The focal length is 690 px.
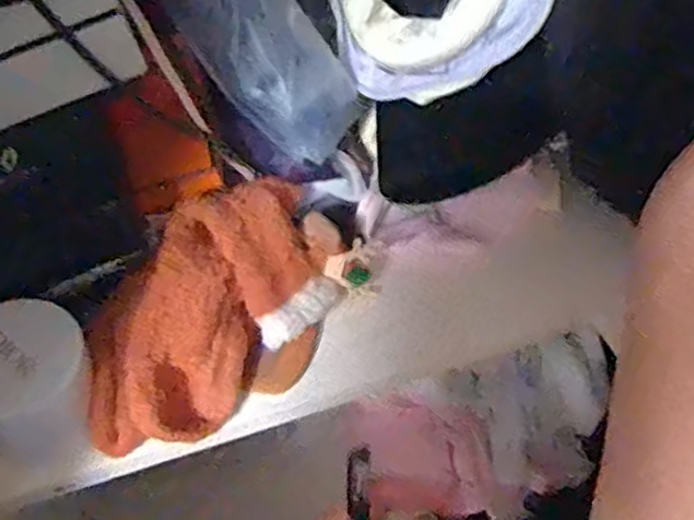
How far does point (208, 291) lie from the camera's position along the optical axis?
0.409 meters

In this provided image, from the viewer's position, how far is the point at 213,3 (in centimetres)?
44.1

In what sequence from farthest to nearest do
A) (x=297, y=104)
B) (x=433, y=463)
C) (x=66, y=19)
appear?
1. (x=433, y=463)
2. (x=297, y=104)
3. (x=66, y=19)

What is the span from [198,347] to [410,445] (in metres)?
0.443

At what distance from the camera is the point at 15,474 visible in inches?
16.15

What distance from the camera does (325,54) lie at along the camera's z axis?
1.654ft

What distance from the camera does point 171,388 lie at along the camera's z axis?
0.400 meters

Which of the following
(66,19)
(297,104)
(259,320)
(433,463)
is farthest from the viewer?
(433,463)

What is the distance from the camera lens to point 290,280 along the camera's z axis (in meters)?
0.459

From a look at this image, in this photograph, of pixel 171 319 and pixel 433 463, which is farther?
pixel 433 463

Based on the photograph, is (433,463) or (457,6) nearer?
(457,6)

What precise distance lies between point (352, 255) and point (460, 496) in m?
0.403

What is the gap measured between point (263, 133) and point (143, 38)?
0.102 meters

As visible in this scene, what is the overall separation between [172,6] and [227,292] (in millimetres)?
179

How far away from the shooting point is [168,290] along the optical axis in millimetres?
398

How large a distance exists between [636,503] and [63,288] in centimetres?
36.2

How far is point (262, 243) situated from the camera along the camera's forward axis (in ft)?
1.446

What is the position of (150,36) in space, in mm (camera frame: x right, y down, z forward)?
(-122, -138, 428)

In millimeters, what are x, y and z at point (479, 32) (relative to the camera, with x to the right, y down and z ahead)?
(90, -155, 481)

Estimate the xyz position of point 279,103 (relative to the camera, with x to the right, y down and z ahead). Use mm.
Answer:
(-47, -109, 485)

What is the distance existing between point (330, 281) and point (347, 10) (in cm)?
20.8

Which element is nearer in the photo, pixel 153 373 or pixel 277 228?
pixel 153 373

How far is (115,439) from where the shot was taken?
0.405 m
